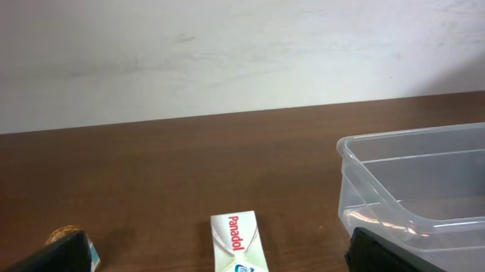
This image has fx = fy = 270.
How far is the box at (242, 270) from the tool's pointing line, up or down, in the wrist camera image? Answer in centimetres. 13.1 cm down
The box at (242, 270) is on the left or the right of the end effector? right
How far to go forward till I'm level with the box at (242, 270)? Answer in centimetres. 9.6 cm
